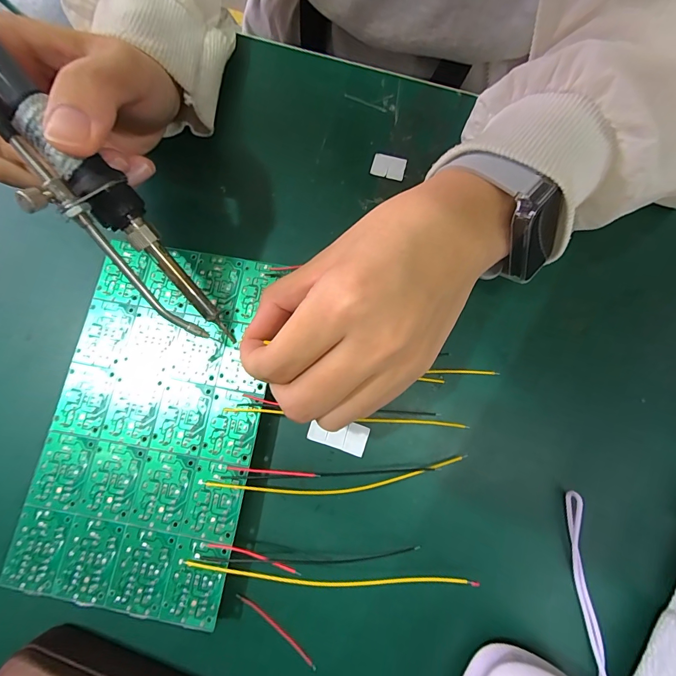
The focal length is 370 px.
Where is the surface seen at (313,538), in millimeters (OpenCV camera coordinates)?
(-12, 100, 183)

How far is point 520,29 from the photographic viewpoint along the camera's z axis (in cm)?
23.1

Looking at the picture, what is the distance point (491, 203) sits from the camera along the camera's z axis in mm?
157

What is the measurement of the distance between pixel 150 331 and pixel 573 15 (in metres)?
0.27

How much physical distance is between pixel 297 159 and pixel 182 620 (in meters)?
0.25

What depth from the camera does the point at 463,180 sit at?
0.520 ft

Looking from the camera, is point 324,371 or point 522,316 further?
point 522,316

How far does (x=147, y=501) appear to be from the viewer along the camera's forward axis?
0.17m

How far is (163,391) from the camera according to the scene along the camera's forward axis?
0.613 feet

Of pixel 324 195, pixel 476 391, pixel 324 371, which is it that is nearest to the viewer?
pixel 324 371

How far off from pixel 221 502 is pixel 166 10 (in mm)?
262

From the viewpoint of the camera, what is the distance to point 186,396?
0.19 meters

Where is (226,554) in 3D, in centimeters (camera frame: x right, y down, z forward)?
(-5.1, 10.0, 16.9)

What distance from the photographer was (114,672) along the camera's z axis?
0.519ft

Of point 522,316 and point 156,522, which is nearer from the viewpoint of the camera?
point 156,522

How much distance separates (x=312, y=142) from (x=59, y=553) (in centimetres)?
25.8

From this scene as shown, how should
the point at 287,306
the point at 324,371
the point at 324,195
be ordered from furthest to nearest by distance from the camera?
the point at 324,195
the point at 287,306
the point at 324,371

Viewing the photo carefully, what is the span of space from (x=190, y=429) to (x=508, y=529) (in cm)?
16.5

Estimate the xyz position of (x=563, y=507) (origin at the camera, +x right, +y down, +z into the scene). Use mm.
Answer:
(113, 85, 183)

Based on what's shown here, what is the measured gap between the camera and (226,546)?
17.0 centimetres

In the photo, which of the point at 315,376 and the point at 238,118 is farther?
the point at 238,118

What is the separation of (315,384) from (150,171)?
13.6cm

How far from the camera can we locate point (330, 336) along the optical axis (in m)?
0.14
